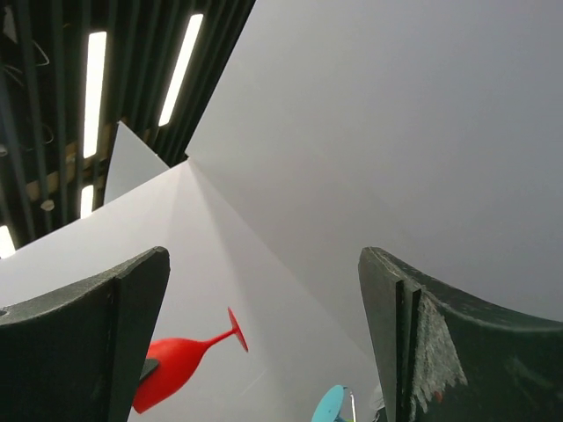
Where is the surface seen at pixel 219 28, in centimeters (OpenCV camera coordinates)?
(-52.1, -154.4, 285.6)

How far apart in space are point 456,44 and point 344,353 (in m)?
0.858

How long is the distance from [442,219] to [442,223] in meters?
0.011

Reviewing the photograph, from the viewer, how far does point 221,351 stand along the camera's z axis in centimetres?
88.5

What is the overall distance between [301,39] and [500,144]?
429 mm

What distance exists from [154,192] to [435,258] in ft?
2.522

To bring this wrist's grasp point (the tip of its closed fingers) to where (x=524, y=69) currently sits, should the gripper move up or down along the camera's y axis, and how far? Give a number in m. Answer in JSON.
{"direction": "up", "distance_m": 0.236}

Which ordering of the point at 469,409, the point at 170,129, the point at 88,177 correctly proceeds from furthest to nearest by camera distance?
the point at 170,129, the point at 88,177, the point at 469,409

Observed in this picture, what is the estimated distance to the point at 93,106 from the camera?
246.3 centimetres

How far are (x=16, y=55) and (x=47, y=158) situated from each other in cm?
82.4

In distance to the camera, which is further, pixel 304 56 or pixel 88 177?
pixel 88 177

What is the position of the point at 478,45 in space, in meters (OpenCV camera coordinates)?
(0.307, -0.265, 0.536)

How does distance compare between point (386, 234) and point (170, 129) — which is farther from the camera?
point (170, 129)

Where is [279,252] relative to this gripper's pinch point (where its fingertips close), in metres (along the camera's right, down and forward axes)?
(-0.001, 0.105, 0.947)

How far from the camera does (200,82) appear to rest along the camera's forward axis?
3.135 m

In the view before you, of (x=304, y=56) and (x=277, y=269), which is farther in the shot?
(x=277, y=269)

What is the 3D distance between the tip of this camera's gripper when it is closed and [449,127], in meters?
0.591

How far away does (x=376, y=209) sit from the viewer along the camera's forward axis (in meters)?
0.802

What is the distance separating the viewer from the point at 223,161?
1049 millimetres

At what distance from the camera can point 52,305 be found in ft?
0.265

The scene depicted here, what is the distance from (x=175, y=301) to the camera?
0.892m

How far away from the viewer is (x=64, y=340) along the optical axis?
74 millimetres

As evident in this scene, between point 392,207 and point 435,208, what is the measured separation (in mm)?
94

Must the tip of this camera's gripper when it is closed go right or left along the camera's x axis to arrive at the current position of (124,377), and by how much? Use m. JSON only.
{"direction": "left", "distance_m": 0.040}

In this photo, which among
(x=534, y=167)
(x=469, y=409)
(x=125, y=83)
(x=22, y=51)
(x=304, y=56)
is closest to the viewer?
(x=469, y=409)

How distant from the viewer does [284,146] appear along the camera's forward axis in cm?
87.7

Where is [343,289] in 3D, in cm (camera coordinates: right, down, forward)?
(17.7, 21.8, 100.1)
